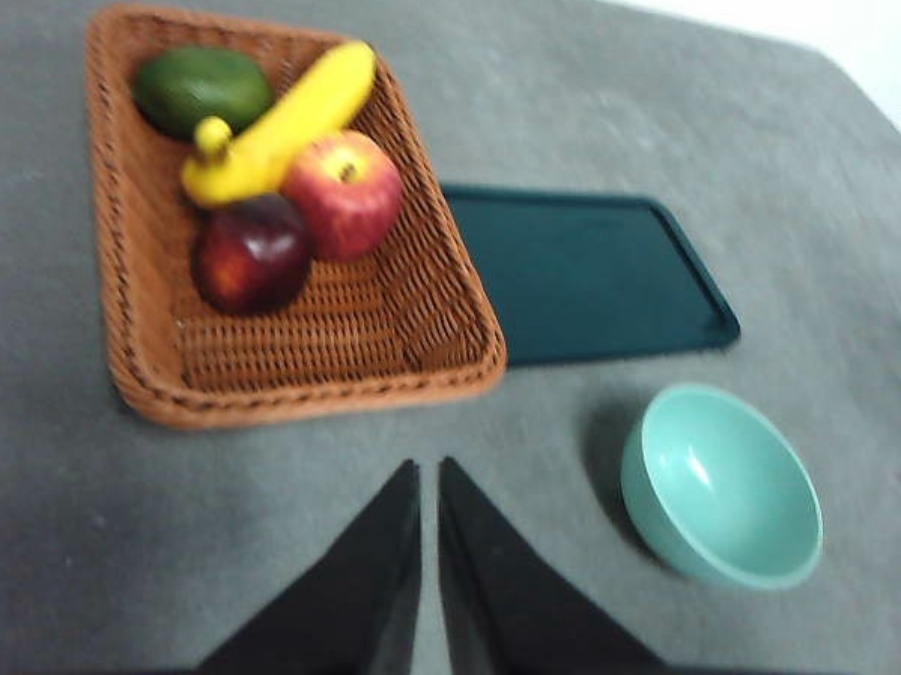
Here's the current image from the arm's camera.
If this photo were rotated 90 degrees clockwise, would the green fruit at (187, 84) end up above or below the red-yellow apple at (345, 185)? above
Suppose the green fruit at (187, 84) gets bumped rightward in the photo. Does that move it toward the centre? yes
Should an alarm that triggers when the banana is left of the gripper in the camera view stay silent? no
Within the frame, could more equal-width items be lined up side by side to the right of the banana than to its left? yes
